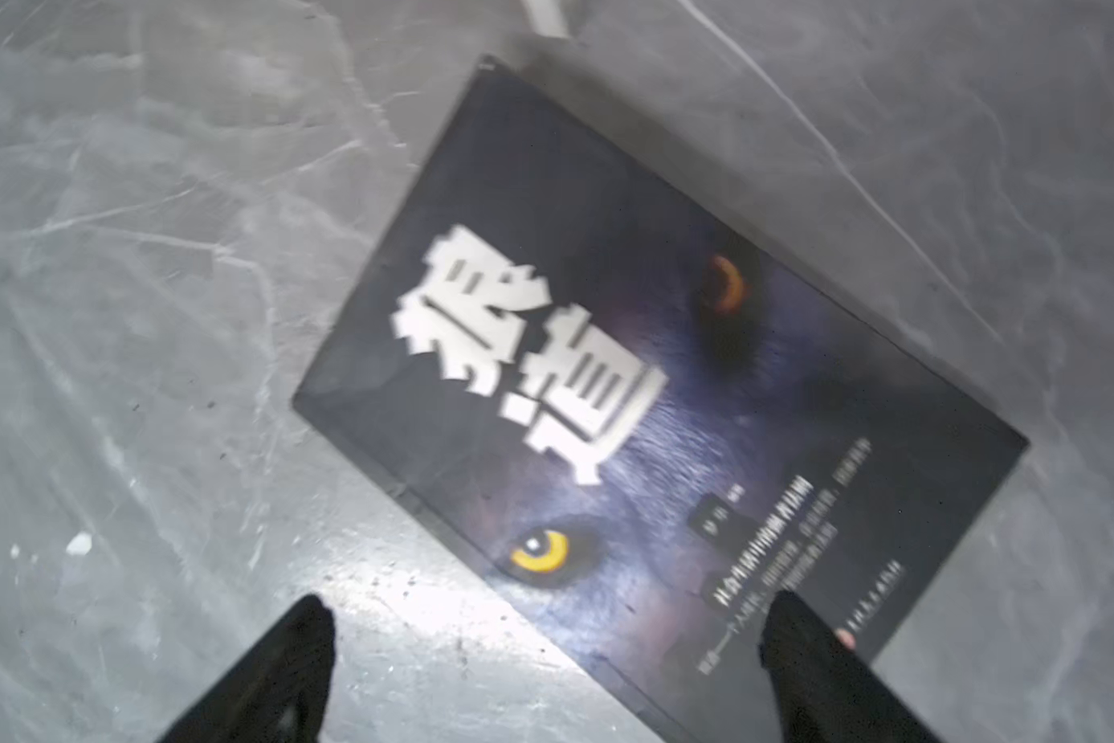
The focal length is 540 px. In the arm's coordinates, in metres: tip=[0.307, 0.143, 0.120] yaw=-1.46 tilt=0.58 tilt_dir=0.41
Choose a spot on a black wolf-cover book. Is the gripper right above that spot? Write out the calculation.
Black wolf-cover book: at (656, 385)
Going straight down, the gripper lands at: (589, 494)
Offset right in the picture ≈ 0.023 m
Offset up in the picture ≈ 0.036 m
Picture right, in the arm's axes = (cos(yaw), sin(yaw)) = (cos(-1.46), sin(-1.46)) = (0.111, -0.994)
Picture up, in the arm's axes = (-sin(yaw), cos(yaw)) = (0.994, 0.111)
Move = offset right · picture right + offset up · picture up = 0.023 · (0.111, -0.994) + 0.036 · (0.994, 0.111) = (0.038, -0.019) m
New position = tip + move = (0.307, 0.143) + (0.038, -0.019) = (0.345, 0.124) m
Length of the move = √(0.038² + (-0.019)²) = 0.042 m
Lined up (within 0.02 m)? 0.042 ≥ 0.02, so no
